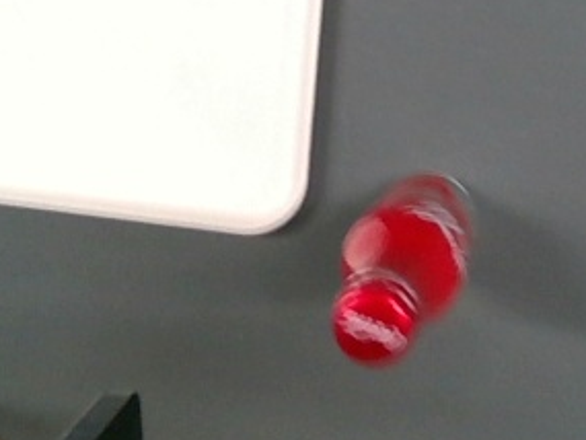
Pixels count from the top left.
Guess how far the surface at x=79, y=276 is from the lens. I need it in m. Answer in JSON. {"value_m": 0.499}
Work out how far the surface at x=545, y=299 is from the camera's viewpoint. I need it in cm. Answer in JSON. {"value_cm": 43.5}
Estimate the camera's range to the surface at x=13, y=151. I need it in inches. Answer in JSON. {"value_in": 19.4}
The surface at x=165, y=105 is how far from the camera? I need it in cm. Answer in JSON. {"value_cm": 46.5}
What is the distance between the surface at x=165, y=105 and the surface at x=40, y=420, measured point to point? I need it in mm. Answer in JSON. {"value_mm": 210}
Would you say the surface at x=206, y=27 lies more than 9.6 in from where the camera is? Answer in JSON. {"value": true}
